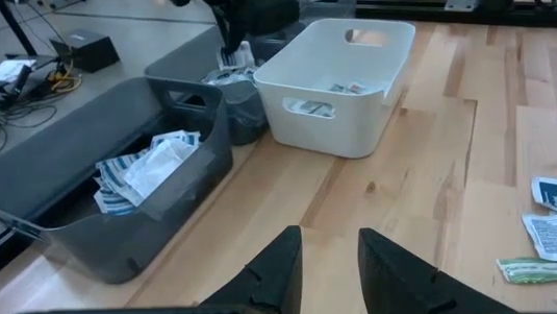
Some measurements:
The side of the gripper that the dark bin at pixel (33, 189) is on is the left.
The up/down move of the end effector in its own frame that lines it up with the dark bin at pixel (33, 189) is 6 cm down.
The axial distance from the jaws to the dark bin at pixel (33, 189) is 19 cm.
